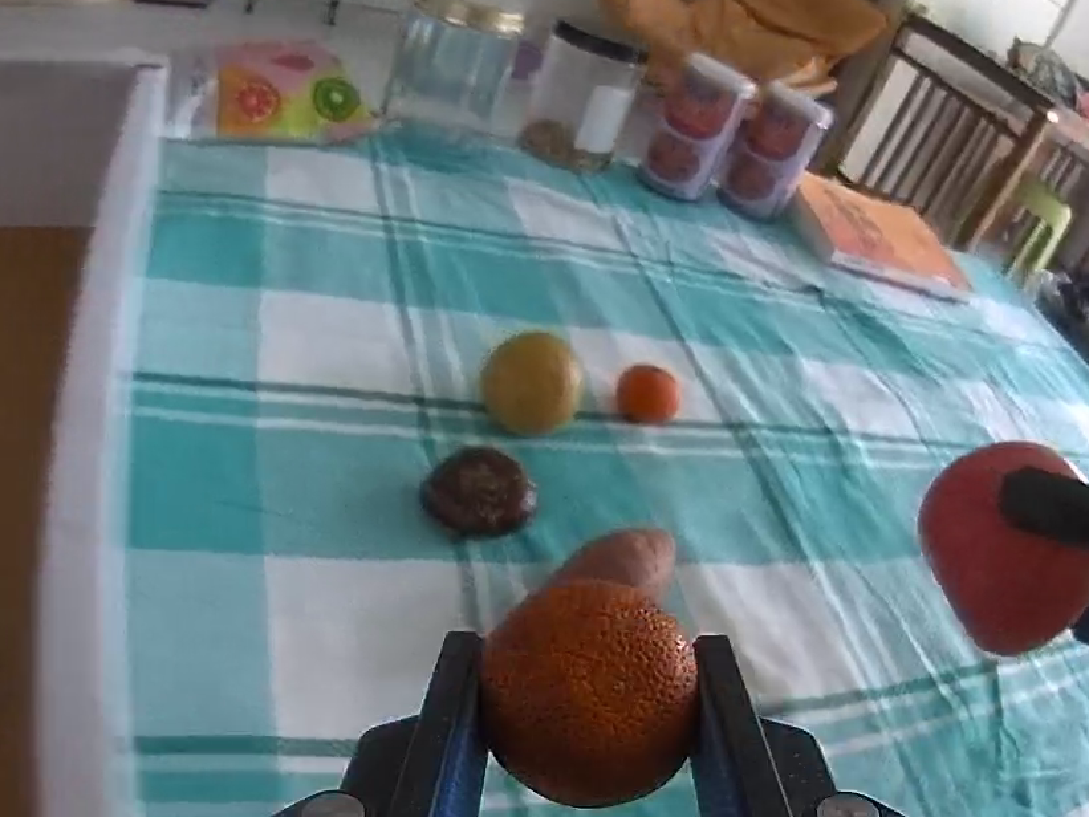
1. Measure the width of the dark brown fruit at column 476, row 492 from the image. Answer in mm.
I'd say 48 millimetres.
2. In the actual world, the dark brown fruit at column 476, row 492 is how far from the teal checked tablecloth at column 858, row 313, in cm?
About 44.5 centimetres apart.
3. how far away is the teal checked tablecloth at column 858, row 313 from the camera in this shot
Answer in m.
It's 0.654 metres away.
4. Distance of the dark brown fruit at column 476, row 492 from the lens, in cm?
Close to 32.9 centimetres.
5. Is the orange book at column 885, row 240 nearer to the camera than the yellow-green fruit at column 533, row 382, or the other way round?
The yellow-green fruit sits closer.
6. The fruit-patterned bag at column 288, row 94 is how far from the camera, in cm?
The fruit-patterned bag at column 288, row 94 sits about 51.3 centimetres away.
